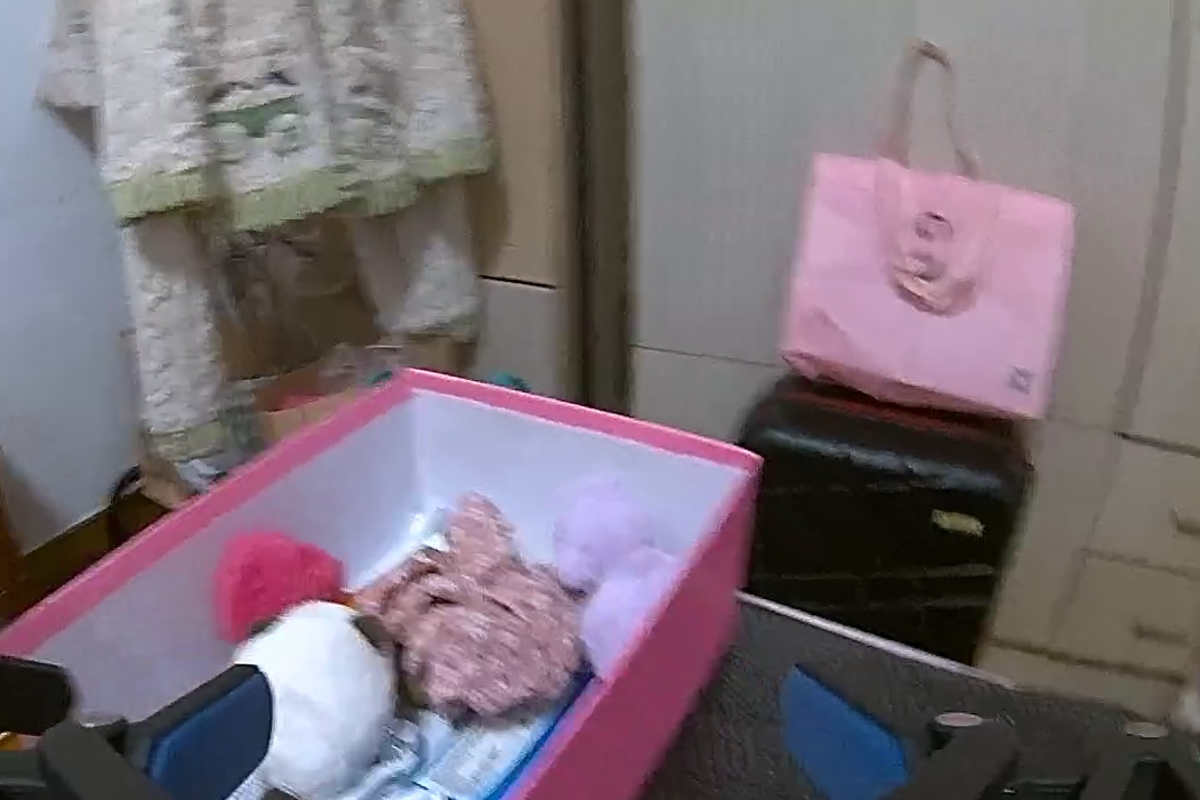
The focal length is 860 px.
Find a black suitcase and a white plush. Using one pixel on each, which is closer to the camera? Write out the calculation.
Black suitcase: pixel (890, 511), depth ≈ 90.1 cm
White plush: pixel (331, 681), depth ≈ 33.3 cm
Compare the depths: 33.3 < 90.1
Answer: white plush
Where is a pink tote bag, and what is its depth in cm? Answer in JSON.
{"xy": [927, 285], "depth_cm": 87.0}
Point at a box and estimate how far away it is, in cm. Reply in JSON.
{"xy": [369, 481], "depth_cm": 46.9}
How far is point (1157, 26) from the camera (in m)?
0.68
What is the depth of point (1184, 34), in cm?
66.8
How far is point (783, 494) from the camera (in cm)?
96.0
